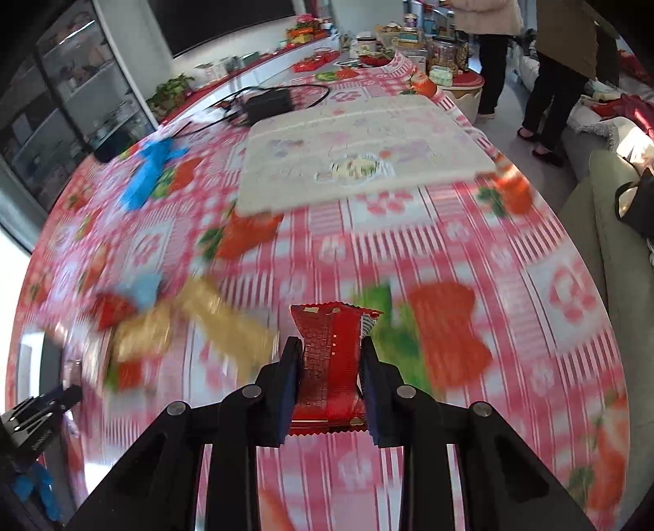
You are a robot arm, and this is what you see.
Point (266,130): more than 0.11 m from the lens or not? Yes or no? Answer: yes
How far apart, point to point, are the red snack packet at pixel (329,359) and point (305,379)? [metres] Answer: about 0.014 m
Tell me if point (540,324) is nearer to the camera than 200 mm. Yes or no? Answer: yes
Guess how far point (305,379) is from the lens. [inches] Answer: about 3.9 in
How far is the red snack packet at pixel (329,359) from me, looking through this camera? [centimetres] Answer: about 10.5 cm
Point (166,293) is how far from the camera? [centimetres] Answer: about 19.1 cm
